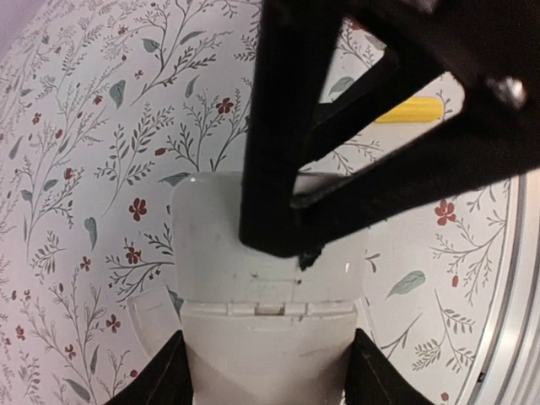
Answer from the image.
How far is the spot at column 272, row 58 from me, looking through this camera, in cm?
3.9
Does the camera see the spot at column 497, row 231 at a greater distance than the spot at column 234, row 59?
nope
Range to the spot at column 62, row 369, in cm?
18.1
Depth check: which is nearer the camera, the spot at column 86, row 286 or the spot at column 468, row 351?
spot at column 468, row 351
How much distance separates the camera from the spot at column 110, row 304, in cm?
19.1
How far is the spot at column 110, row 304 to the spot at column 234, row 59, in cm?
22.5
